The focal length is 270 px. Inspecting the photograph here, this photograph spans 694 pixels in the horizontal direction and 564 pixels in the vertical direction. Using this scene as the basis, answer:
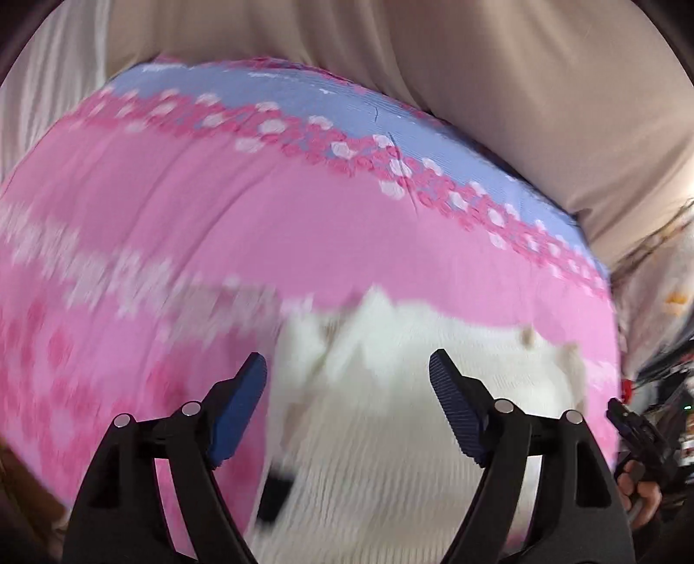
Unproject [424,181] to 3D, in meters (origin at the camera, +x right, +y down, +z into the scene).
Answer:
(0.121, -0.156, 0.375)

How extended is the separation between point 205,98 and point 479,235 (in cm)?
49.6

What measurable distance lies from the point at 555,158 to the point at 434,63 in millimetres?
338

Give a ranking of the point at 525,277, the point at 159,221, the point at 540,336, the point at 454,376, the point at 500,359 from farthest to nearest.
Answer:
the point at 525,277 → the point at 540,336 → the point at 500,359 → the point at 159,221 → the point at 454,376

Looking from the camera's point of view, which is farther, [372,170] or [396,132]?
[396,132]

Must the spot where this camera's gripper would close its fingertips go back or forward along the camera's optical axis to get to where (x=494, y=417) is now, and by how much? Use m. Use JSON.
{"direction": "back", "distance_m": 0.065}

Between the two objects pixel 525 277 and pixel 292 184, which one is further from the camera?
pixel 525 277

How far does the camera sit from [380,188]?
13.15 inches

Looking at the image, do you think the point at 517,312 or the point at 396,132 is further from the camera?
the point at 396,132

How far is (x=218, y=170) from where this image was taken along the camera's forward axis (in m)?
0.266

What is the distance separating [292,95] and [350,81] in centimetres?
20.2

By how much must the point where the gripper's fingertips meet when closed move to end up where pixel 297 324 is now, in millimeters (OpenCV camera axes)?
(-41, 1, 90)

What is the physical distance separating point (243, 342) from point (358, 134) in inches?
13.63

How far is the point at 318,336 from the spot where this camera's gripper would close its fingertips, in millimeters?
90

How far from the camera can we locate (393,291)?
10.76 inches

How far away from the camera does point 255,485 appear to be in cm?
15.9

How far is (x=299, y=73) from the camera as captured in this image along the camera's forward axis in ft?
1.449

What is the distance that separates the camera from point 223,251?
0.230 meters

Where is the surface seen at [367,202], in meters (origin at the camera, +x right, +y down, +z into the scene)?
(0.026, -0.098, 0.315)

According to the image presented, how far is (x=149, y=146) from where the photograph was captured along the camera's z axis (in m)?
0.247

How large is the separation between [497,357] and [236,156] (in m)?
0.399

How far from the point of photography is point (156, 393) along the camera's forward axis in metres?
0.159

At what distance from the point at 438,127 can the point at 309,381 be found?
0.589 metres

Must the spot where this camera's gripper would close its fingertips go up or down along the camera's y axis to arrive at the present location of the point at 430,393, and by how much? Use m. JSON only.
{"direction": "down", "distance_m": 0.067}

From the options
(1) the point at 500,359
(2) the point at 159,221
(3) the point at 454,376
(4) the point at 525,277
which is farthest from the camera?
(4) the point at 525,277

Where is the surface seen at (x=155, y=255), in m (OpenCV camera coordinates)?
(-0.181, -0.025, 0.203)

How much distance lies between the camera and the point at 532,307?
349mm
